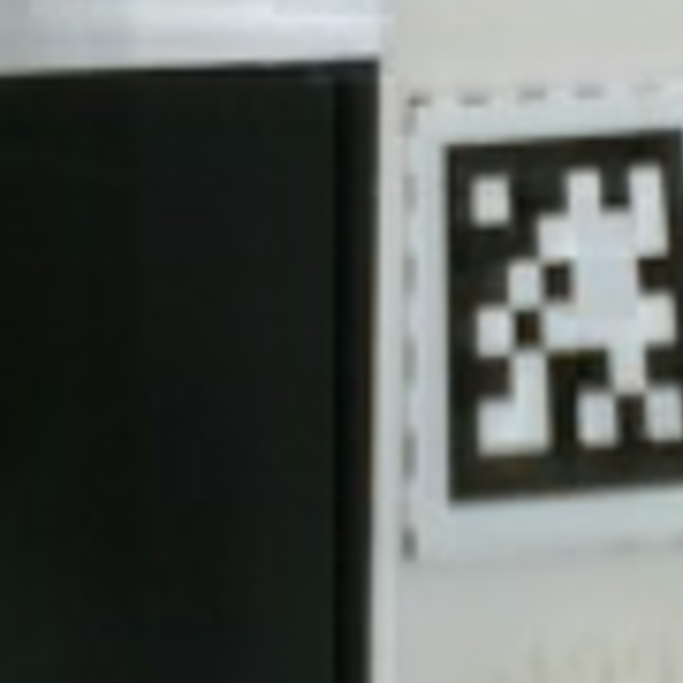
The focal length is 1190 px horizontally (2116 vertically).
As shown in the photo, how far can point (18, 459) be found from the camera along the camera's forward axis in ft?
0.73

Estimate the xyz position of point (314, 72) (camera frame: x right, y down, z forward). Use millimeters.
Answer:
(-5, -29, 233)

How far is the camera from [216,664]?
210mm

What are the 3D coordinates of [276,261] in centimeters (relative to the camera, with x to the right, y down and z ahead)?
(-1.2, -0.8, 22.5)

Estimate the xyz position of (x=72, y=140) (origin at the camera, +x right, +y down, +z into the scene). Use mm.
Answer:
(-49, -20, 234)

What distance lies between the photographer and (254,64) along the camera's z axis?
23.4cm

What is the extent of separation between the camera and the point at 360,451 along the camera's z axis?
0.22 meters

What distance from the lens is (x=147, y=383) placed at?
0.22 meters

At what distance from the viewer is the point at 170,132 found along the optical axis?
233 mm

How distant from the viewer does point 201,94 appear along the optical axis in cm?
23.4

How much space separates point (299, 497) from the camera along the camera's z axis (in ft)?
0.70

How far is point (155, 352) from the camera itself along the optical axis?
223 millimetres
